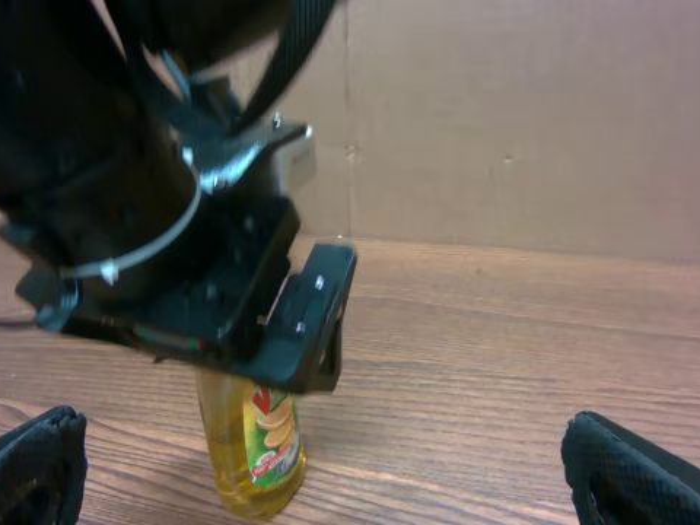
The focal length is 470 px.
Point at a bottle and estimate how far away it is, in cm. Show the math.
Pixel: (247, 410)
Edges: (208, 449), (298, 431)
Size in pixels = √((298 - 208)² + (449 - 431)²) = 92 px
Physical size ≈ 5.1 cm
Depth = focal length × physical size / size in pixels = 470 × 5.1 / 92 = 26.1 cm
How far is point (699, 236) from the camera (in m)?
0.541
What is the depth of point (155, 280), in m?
0.158
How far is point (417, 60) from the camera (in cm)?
54.2
